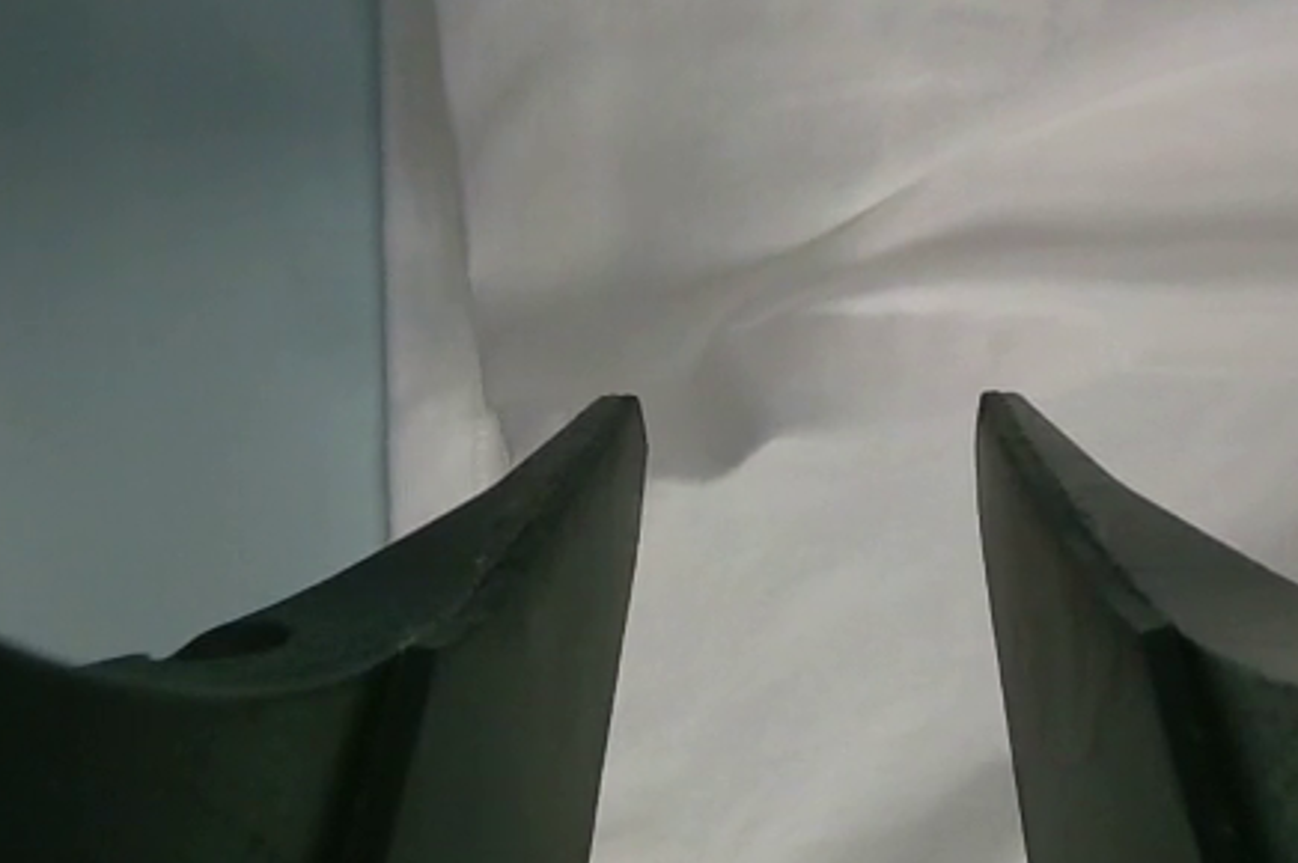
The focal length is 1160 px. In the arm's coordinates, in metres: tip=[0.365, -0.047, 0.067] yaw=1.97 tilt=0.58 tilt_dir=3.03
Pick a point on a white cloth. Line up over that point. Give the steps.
White cloth: pixel (879, 52)
Where the gripper would land: (699, 265)
Offset right in the image ≈ 0.032 m
Offset up in the image ≈ 0.034 m
Image right, in the arm's axes = (cos(yaw), sin(yaw)) = (cos(1.97), sin(1.97)) = (-0.389, 0.921)
Image up, in the arm's axes = (-sin(yaw), cos(yaw)) = (-0.921, -0.389)
Move = offset right × image right + offset up × image up = 0.032 × (-0.389, 0.921) + 0.034 × (-0.921, -0.389) = (-0.044, 0.016) m
New position = tip + move = (0.365, -0.047) + (-0.044, 0.016) = (0.321, -0.031) m
Distance to move = √((-0.044)² + 0.016²) = 0.047 m
Lined up before moving (within 0.02 m)? 0.047 ≥ 0.02, so no
